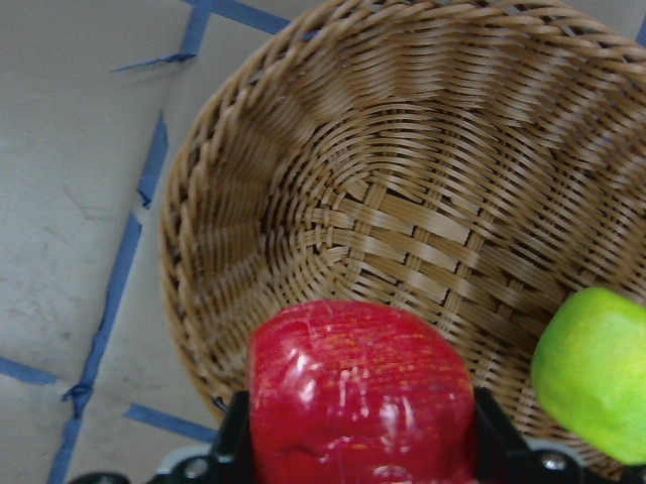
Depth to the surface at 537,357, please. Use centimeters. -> I'd estimate 23.7 cm.
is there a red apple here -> Yes
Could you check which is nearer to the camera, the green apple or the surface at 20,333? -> Pretty sure it's the green apple.
